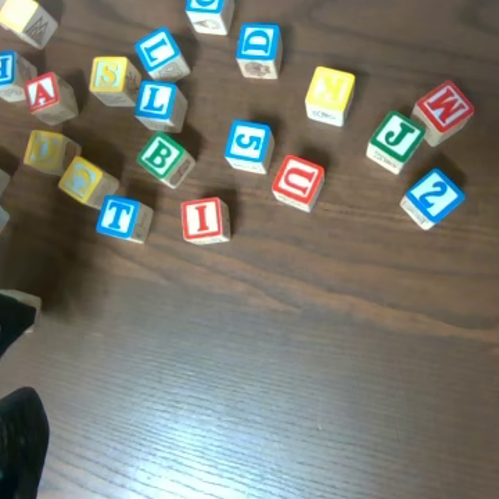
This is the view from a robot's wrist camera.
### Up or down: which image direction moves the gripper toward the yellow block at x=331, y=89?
up

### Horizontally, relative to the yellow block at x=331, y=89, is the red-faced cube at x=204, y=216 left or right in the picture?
left

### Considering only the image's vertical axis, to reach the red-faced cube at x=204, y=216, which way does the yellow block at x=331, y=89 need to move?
down

